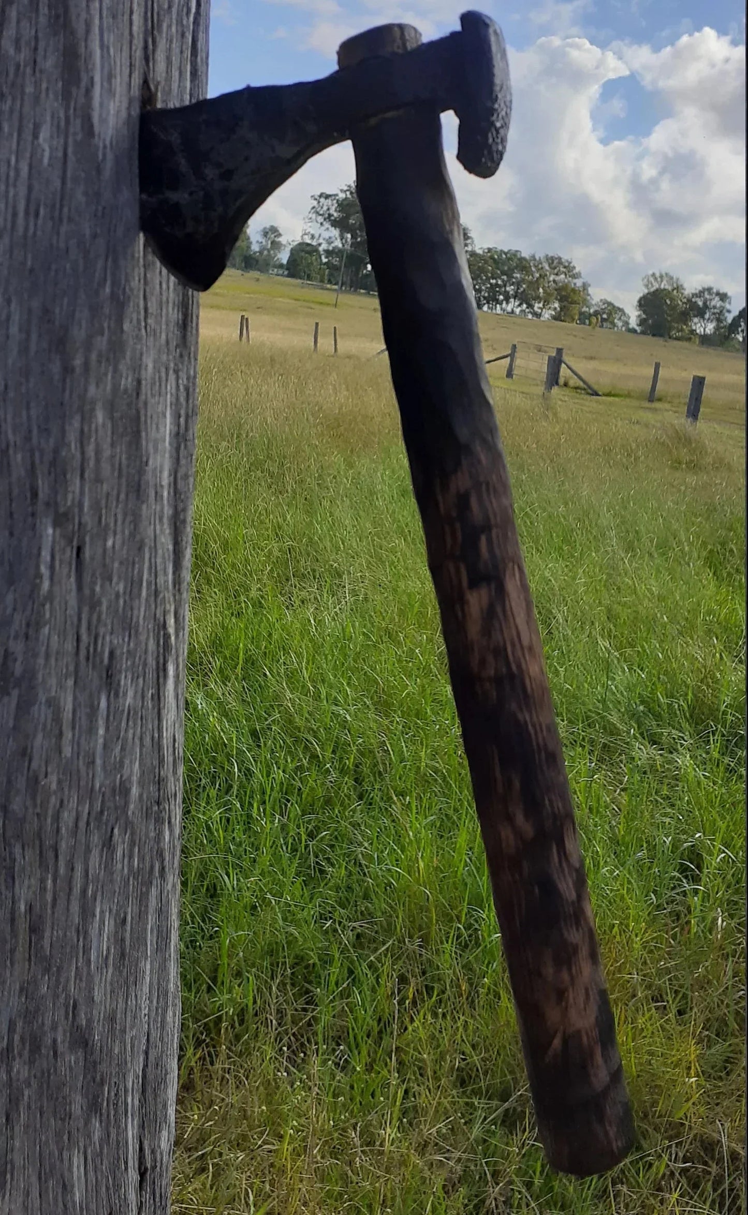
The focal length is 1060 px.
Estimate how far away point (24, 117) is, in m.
0.361
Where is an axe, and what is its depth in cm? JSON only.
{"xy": [446, 489], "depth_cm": 39.1}
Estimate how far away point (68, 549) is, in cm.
39.4
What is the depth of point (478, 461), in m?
0.391
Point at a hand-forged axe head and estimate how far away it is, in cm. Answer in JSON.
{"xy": [299, 126], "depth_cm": 38.5}
